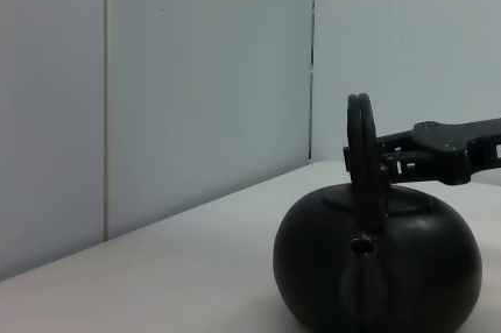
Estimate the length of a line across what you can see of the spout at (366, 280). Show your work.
Physical span ≈ 2.6 cm
Edge pixels: (341, 280), (385, 280)
Span in the image = 385 - 341 = 44 px
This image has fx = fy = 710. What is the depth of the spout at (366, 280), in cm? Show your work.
Depth = focal length × physical span / span in the image = 710 × 2.6 / 44 = 42.0 cm
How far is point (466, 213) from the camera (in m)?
0.743
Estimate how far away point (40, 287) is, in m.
0.547
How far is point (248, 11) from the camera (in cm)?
82.9
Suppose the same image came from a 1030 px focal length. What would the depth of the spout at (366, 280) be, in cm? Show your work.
Depth = focal length × physical span / span in the image = 1030 × 2.6 / 44 = 60.9 cm
